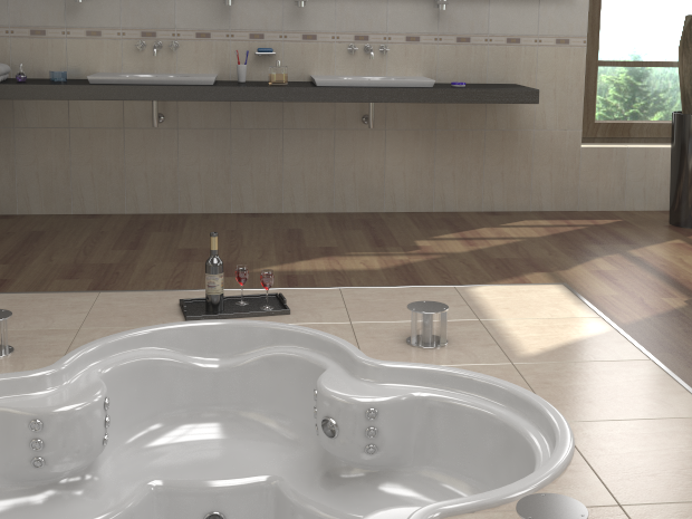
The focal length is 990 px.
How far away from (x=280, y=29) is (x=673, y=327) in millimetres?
2954

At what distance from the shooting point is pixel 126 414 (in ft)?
11.7

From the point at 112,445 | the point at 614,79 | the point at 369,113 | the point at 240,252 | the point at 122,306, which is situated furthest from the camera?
the point at 614,79

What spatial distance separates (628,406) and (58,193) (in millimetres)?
3824

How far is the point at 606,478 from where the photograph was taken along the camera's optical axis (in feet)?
8.28

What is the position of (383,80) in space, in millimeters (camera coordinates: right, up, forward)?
(205, 979, 5373)

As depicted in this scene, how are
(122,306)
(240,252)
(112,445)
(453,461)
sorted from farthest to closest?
(240,252), (122,306), (112,445), (453,461)

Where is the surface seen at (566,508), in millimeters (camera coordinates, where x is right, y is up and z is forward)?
(462, -520, 2096)

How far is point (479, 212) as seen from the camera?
5.98 m

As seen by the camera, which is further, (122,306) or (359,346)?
(122,306)

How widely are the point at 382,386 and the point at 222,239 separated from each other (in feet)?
6.95

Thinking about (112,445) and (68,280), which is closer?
(112,445)

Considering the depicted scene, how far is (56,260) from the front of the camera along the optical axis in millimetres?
4704

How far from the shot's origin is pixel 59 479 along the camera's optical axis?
3.23 m

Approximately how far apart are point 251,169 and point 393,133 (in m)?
0.86

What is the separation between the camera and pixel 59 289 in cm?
421

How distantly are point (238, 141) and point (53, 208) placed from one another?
1.13m

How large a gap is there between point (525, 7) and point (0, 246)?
320cm

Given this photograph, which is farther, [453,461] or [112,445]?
[112,445]

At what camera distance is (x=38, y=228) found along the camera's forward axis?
541cm

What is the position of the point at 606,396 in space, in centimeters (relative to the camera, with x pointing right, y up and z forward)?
(81, -42, 306)

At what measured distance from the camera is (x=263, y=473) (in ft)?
11.3

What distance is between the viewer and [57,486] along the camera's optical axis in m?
3.22
